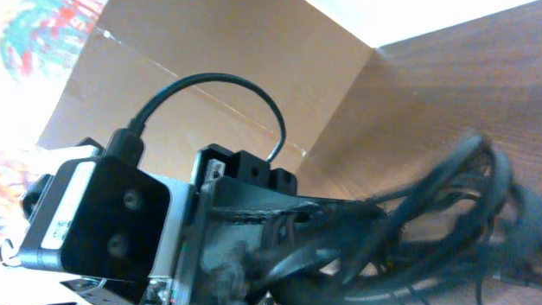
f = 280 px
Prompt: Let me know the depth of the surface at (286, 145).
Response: About 94.3 cm from the camera.

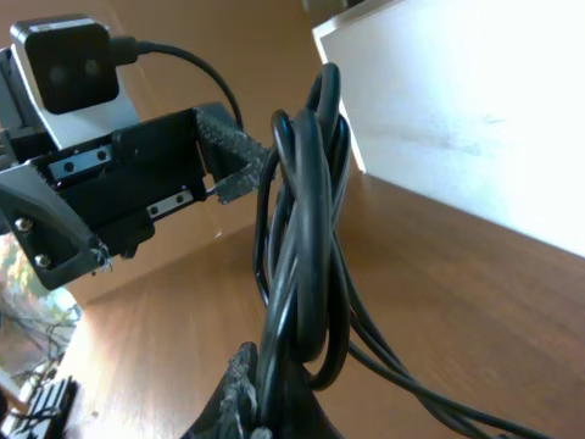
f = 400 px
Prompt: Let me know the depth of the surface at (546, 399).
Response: About 37.0 cm from the camera.

